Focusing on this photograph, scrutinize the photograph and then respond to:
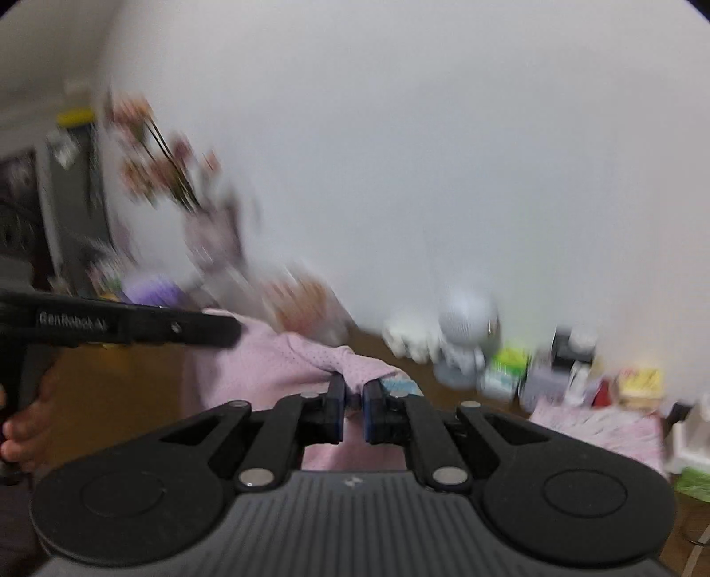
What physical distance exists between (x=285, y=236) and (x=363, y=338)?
29.7cm

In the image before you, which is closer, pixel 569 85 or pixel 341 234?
pixel 569 85

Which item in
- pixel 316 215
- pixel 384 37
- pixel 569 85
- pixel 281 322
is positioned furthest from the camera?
pixel 316 215

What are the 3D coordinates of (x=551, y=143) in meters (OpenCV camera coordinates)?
(0.233, -0.189, 0.312)

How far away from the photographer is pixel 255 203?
0.733m

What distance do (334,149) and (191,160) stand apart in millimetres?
449

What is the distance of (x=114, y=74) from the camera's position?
3.931 ft

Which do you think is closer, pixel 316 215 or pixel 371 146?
pixel 371 146

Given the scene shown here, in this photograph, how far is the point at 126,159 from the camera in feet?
2.383

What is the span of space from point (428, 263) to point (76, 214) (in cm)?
308.8

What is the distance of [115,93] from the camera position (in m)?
1.261

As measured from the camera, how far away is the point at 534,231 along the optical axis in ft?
1.231

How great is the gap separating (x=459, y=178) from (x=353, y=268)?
26.7 centimetres

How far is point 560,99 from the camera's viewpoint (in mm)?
280

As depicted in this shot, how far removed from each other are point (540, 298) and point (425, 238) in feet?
0.627

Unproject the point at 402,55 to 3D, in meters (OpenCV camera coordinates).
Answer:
(0.067, -0.354, 0.377)

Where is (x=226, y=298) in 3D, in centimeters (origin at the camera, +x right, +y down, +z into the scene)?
(-23.9, -0.6, 58.2)

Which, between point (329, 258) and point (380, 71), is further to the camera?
point (329, 258)

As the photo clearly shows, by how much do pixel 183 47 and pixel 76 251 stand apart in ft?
7.678

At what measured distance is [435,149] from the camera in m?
0.419

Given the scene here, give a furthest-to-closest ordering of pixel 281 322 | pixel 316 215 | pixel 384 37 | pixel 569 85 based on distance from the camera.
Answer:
pixel 316 215
pixel 281 322
pixel 384 37
pixel 569 85

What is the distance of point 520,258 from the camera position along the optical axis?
1.319ft

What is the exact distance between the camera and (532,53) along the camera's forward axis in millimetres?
272
